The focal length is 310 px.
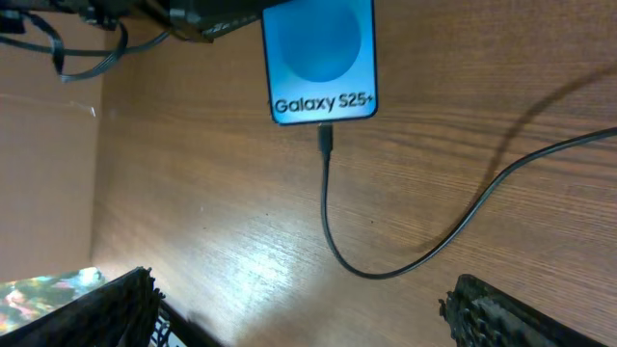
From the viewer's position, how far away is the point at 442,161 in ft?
0.84

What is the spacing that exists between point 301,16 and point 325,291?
0.852 feet

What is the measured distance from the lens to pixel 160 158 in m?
0.56

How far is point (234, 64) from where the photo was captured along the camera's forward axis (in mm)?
435

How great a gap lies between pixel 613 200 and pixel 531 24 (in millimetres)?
130

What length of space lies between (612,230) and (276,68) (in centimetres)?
23.6

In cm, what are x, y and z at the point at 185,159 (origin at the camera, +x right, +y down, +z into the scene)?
(-19.6, -2.1, 50.9)

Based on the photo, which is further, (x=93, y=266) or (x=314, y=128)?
(x=93, y=266)

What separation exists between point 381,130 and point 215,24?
16.8 cm

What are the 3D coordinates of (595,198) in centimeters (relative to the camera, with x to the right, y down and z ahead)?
(18.5, 1.6, 19.8)

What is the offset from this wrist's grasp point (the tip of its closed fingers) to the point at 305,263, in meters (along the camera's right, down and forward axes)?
(-0.001, 0.066, 0.251)

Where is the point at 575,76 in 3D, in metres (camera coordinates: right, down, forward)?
(0.179, -0.064, 0.206)

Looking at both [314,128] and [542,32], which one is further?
[314,128]

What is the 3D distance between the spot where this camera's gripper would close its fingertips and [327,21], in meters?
0.17

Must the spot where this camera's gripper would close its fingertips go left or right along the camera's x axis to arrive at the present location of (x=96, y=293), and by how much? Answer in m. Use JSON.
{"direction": "left", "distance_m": 0.050}

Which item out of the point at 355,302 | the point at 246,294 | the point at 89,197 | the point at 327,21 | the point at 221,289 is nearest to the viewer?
the point at 327,21

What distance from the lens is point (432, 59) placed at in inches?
10.43

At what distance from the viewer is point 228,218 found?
43.5cm

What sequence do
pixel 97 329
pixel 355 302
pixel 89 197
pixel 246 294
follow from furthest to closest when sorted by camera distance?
pixel 89 197 > pixel 246 294 > pixel 355 302 > pixel 97 329

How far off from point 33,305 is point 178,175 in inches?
98.17

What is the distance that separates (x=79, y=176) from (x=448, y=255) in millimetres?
829

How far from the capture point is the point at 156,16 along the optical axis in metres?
0.19

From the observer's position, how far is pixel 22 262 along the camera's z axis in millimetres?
713

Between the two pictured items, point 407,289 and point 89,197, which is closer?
point 407,289

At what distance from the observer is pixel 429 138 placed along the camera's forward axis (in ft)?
0.87

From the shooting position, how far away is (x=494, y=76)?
23.5cm

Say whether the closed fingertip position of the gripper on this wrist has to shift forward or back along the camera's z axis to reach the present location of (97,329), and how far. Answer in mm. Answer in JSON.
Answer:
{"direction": "back", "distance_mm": 25}
